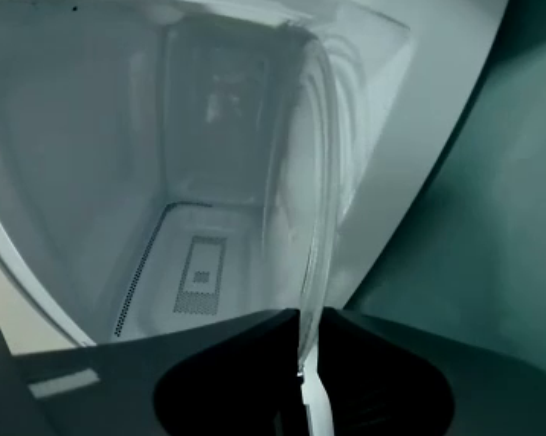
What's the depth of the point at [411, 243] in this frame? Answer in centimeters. About 10.0 cm.
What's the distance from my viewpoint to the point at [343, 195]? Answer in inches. 4.0 in, roughly.
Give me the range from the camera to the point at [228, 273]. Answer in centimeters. Approximately 34.3 cm.
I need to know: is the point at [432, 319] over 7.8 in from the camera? no
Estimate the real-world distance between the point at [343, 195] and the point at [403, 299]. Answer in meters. roughly 0.062 m
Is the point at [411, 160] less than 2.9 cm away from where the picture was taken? no
